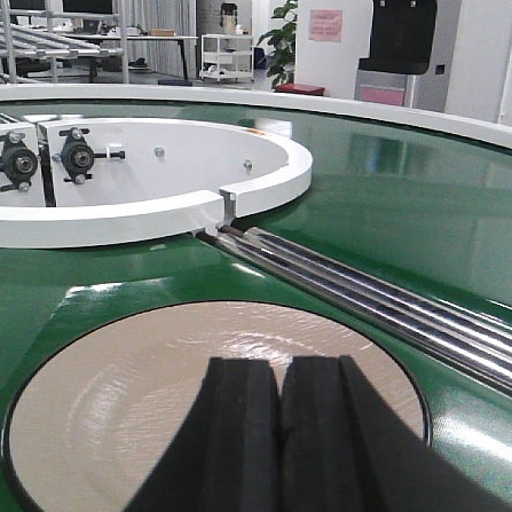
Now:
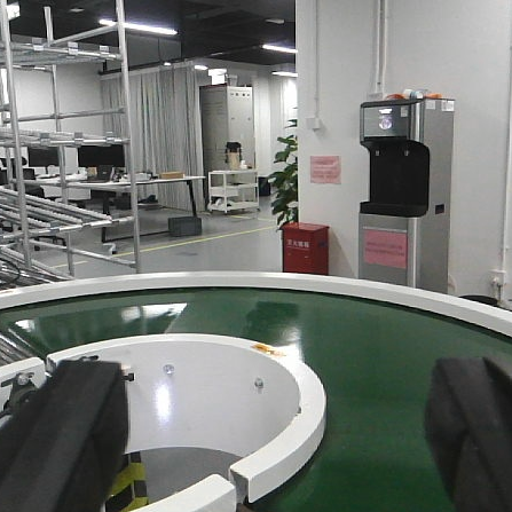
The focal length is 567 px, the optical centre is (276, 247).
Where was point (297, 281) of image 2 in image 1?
[290, 99]
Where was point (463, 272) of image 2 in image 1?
hidden
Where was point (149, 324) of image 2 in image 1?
hidden
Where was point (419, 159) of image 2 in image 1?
[426, 12]
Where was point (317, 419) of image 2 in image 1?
[304, 169]
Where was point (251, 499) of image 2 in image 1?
[238, 215]
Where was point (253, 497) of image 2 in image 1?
[240, 213]
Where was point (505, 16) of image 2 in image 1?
out of view
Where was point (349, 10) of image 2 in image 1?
out of view
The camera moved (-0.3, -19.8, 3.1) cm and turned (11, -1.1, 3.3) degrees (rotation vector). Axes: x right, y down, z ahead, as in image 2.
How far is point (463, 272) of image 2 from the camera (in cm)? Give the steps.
Match in image 1: hidden, so can't triangulate
Estimated depth: about 334.3 cm
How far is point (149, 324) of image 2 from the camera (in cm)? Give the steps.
Match in image 1: hidden, so can't triangulate
Estimated depth: about 133.0 cm
